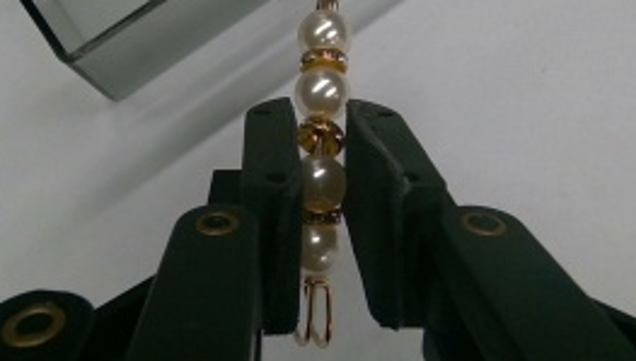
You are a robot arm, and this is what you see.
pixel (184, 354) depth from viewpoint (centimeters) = 5.4
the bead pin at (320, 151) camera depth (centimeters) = 10.3
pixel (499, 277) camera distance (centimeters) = 6.7
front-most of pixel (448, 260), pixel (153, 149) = pixel (448, 260)
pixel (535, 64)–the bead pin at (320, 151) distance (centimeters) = 9.0
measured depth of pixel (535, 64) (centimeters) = 15.8
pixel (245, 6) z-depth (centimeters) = 14.6
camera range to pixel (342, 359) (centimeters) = 14.4
